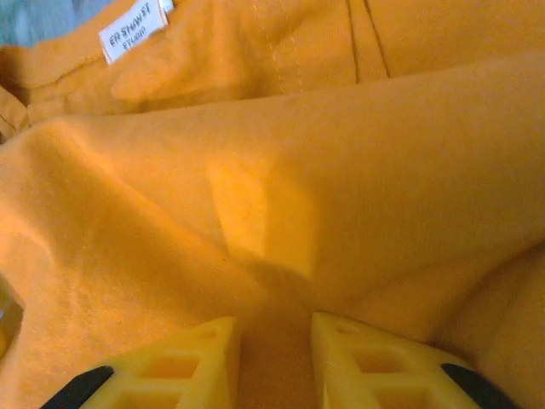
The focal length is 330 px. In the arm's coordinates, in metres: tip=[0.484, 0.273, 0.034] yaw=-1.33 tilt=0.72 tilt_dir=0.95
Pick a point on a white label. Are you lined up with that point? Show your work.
White label: pixel (145, 19)
Where the gripper would land if lowered straight down: (277, 330)
Error right in the image: about -0.065 m
Error up in the image: about 0.119 m
Image right, in the arm's axes = (cos(yaw), sin(yaw)) = (cos(-1.33), sin(-1.33)) = (0.238, -0.971)
Image up, in the arm's axes = (-sin(yaw), cos(yaw)) = (0.971, 0.238)
Move = error right * image right + error up * image up = -0.065 * (0.238, -0.971) + 0.119 * (0.971, 0.238) = (0.100, 0.091) m
Goal = tip + move = (0.484, 0.273) + (0.100, 0.091) = (0.584, 0.364) m
Length of the move = sqrt(0.100^2 + 0.091^2) = 0.135 m
Lined up (within 0.02 m)? 0.135 >= 0.02, so no
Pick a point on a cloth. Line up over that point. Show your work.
Cloth: pixel (379, 202)
Where the gripper would land if lowered straight down: (277, 330)
Error right in the image: about 0.031 m
Error up in the image: about 0.034 m
Image right, in the arm's axes = (cos(yaw), sin(yaw)) = (cos(-1.33), sin(-1.33)) = (0.238, -0.971)
Image up, in the arm's axes = (-sin(yaw), cos(yaw)) = (0.971, 0.238)
Move = error right * image right + error up * image up = 0.031 * (0.238, -0.971) + 0.034 * (0.971, 0.238) = (0.040, -0.022) m
Goal = tip + move = (0.484, 0.273) + (0.040, -0.022) = (0.524, 0.251) m
Length of the move = sqrt(0.040^2 + (-0.022)^2) = 0.046 m
Lined up before the move (within 0.02 m)? 0.046 >= 0.02, so no
